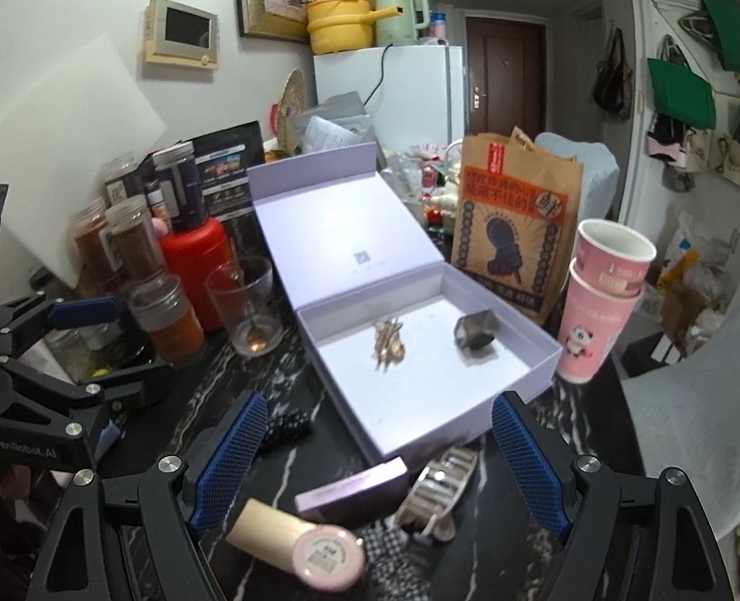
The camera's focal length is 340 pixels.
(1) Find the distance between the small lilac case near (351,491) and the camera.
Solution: Approximately 22.7cm
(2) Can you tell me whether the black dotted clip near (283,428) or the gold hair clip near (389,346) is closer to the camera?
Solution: The black dotted clip
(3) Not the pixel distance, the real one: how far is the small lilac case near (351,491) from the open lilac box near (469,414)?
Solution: Approximately 12.0cm
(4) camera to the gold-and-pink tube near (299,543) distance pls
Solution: Approximately 18.4cm
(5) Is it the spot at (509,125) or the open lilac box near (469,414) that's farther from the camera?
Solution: The spot at (509,125)
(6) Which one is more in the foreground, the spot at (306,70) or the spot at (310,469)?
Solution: The spot at (310,469)
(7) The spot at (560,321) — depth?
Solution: Approximately 43.6cm
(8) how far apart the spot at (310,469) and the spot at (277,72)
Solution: Approximately 112.8cm
